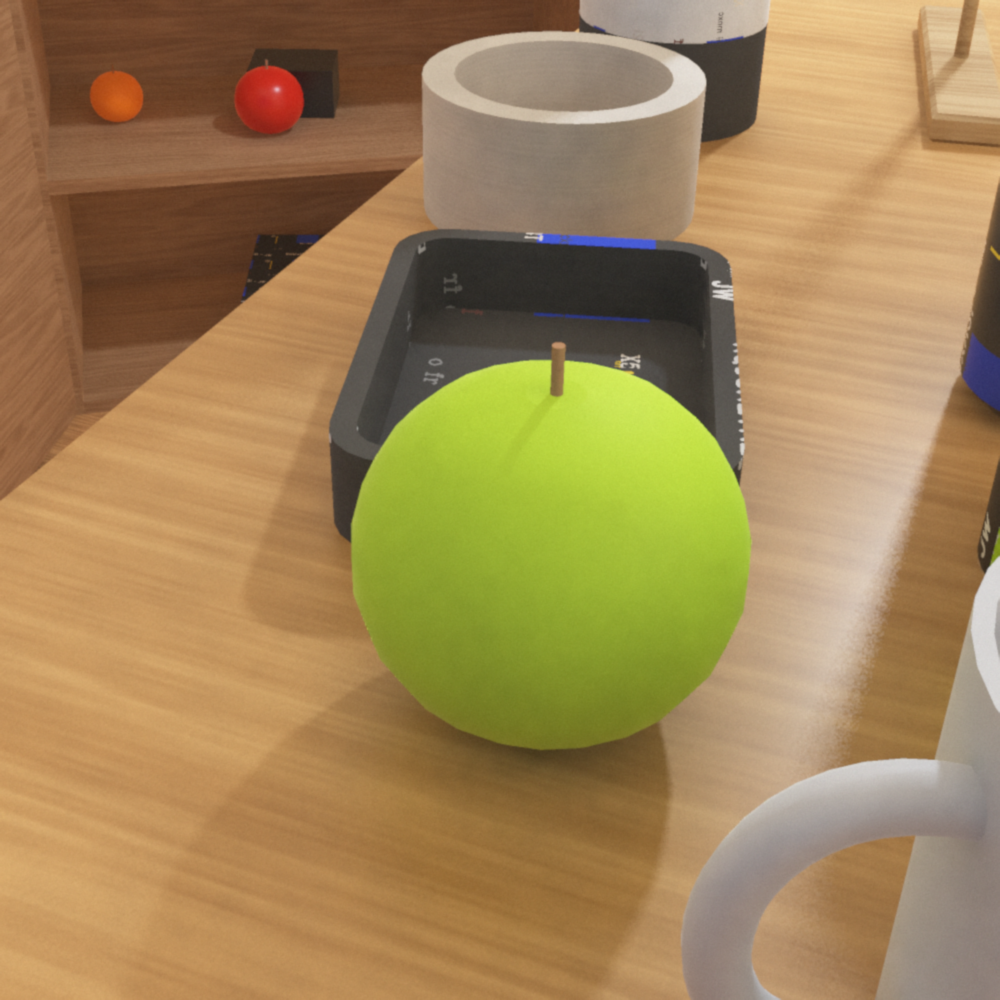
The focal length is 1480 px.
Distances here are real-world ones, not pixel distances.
As the crow flies, point (20,141) to point (446,587) is 55.7 inches.
Measured point to point, point (415,70) and point (963,286) are 60.3 inches apart.
Point (191,743) and point (497,74) are 12.7 inches apart.
